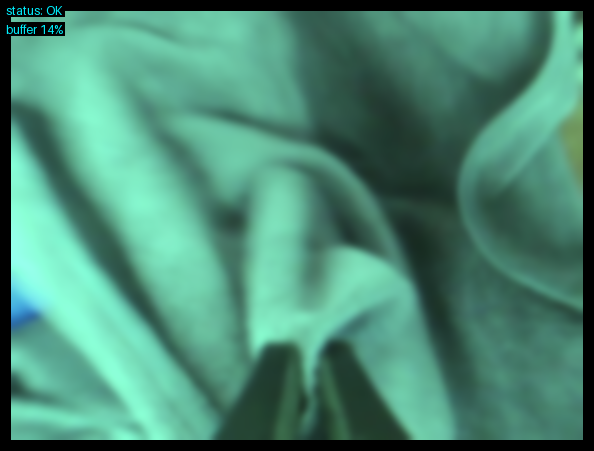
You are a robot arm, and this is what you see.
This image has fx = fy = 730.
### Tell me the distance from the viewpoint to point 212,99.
10.6 inches

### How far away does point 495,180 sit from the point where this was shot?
8.8 inches

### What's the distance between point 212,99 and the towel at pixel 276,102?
0.9 inches

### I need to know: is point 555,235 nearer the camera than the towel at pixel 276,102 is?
yes

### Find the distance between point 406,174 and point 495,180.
1.8 inches

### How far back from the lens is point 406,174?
10.4 inches

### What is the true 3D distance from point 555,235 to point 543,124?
1.4 inches

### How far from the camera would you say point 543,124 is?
8.4 inches

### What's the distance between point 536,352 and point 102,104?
6.5 inches

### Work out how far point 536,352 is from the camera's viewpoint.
9.0 inches

